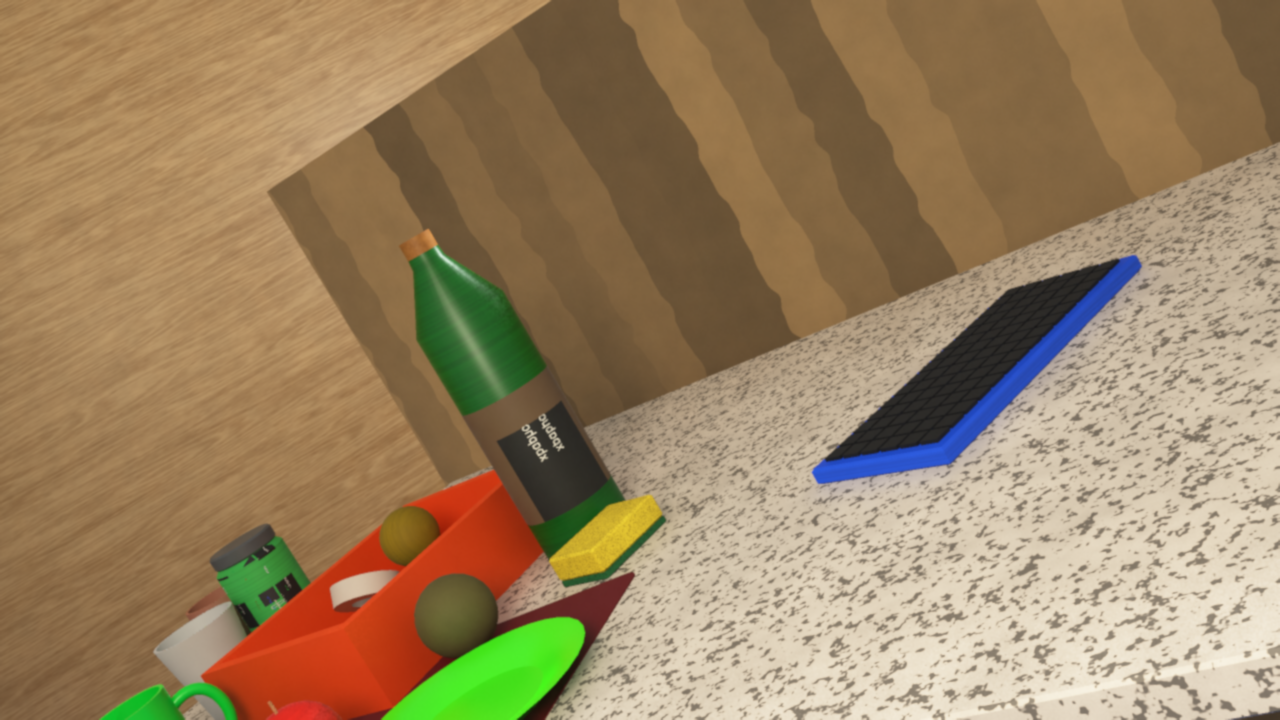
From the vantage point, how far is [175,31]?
3.266 metres

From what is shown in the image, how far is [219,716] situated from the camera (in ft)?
4.151

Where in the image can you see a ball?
[407, 534]

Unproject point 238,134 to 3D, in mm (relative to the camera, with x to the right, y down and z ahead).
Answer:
(-1020, -573, 3313)

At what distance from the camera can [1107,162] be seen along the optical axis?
4.118 ft

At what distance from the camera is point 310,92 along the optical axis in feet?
11.054

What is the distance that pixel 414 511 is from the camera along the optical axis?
3.986 feet

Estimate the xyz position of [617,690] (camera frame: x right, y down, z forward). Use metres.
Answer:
(-0.014, 0.209, 0.825)

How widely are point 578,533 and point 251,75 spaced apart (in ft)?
8.411

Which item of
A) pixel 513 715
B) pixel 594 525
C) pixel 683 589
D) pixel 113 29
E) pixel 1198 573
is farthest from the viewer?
pixel 113 29

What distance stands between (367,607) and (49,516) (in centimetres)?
246.4

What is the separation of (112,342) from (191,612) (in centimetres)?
203.8

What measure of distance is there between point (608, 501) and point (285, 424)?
93.05 inches

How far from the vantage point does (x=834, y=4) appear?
1.308 metres

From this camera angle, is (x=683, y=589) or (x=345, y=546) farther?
(x=345, y=546)

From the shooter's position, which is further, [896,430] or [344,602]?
[344,602]

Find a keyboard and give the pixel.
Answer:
(976, 375)

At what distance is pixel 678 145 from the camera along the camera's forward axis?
1.445 meters

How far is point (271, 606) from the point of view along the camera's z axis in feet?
4.235
